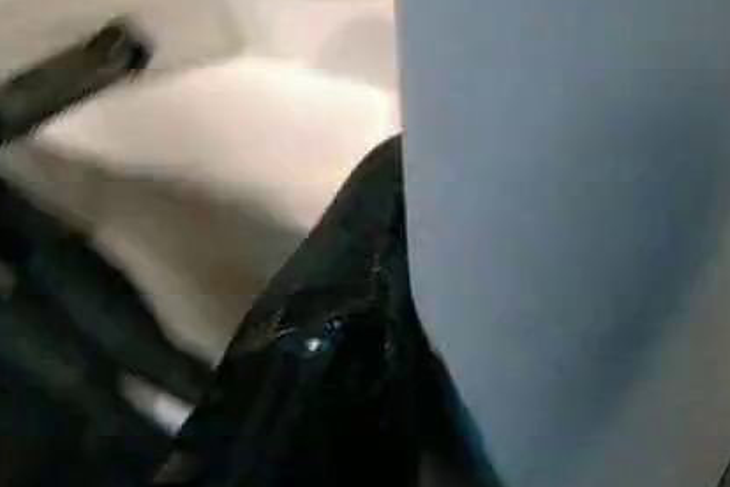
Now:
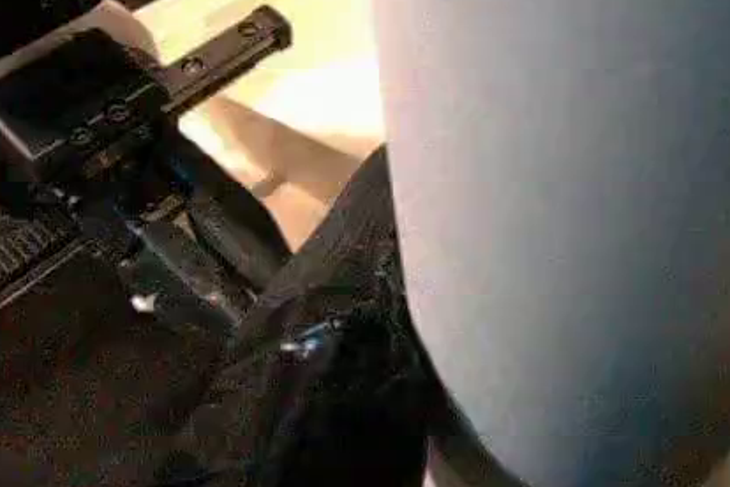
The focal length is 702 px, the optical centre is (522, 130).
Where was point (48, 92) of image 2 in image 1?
out of view
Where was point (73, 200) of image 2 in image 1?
out of view
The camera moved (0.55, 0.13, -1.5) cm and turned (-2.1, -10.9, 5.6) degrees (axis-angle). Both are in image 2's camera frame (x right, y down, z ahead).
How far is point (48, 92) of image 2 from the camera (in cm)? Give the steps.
In image 1: out of view, so can't triangulate
Estimated depth ≈ 20.3 cm
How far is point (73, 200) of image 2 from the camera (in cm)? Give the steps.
In image 1: out of view, so can't triangulate
Estimated depth ≈ 20.7 cm
